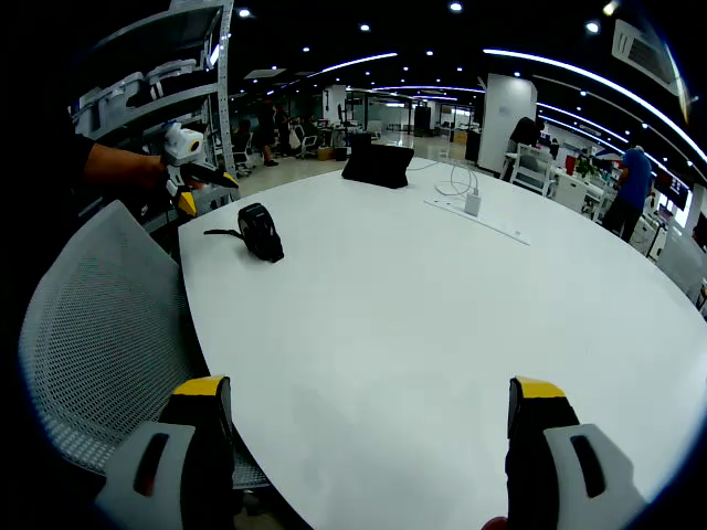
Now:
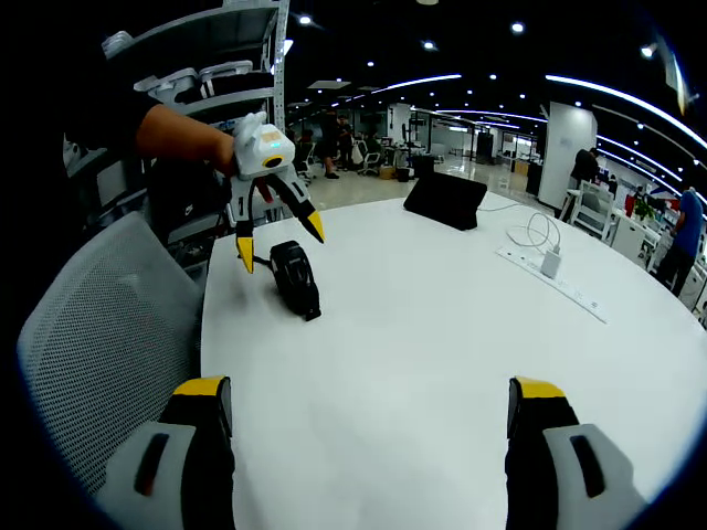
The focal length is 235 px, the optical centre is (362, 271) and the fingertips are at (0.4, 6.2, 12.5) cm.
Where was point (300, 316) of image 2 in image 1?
[268, 261]
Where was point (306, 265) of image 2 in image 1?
[269, 218]
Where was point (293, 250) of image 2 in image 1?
[257, 208]
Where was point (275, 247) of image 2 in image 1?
[242, 210]
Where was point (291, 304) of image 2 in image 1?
[259, 253]
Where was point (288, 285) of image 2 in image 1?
[256, 236]
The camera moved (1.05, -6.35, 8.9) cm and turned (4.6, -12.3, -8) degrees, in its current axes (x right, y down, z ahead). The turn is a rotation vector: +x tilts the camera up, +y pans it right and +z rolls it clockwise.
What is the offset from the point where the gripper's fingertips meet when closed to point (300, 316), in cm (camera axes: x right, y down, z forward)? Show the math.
In image 1: (268, 261)
Lens distortion: too large to triangulate
Estimated depth: about 31.4 cm
Right of the camera: about -8.6 cm
Down from the camera: about 6.3 cm
From the fingertips = (right, down, depth) - fingertips = (-8.6, 6.3, 31.4) - (0.4, 6.2, 12.5) = (-9.0, 0.1, 18.9) cm
Between the fingers? no
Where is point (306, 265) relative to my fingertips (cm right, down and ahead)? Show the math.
In image 1: (269, 218)
Lens distortion: too large to triangulate
Estimated depth: about 30.8 cm
Right of the camera: about -7.5 cm
Down from the camera: about -0.8 cm
From the fingertips = (right, down, depth) - fingertips = (-7.5, -0.8, 30.8) - (0.4, 6.2, 12.5) = (-7.9, -7.0, 18.3) cm
Between the fingers? no
